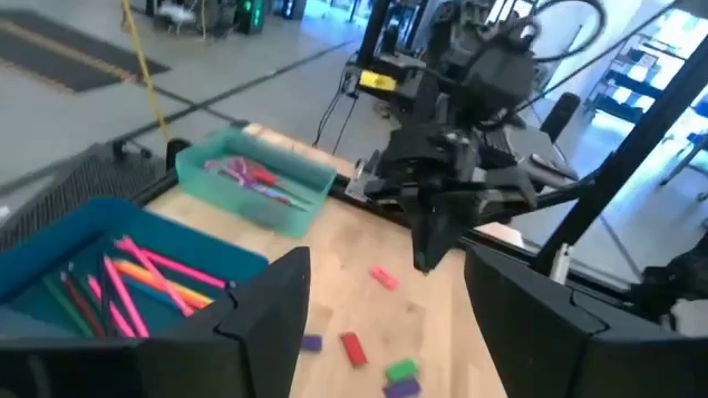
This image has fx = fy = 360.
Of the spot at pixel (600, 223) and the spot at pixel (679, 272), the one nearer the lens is the spot at pixel (679, 272).
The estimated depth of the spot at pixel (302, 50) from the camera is 16.7 ft.
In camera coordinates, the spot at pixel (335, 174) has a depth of 2.5 ft.
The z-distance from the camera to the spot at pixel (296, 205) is 2.3 ft.
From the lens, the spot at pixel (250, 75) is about 12.2 ft away.
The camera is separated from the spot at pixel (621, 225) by 11.3 ft.
